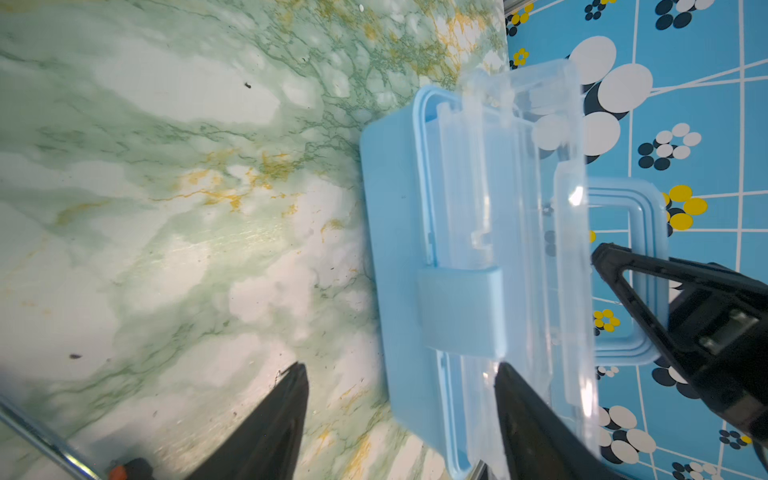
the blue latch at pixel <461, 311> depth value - 159 mm
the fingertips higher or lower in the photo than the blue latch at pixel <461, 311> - lower
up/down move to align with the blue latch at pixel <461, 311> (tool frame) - down by 27 mm
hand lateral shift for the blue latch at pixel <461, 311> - right by 37 mm
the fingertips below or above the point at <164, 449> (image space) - above
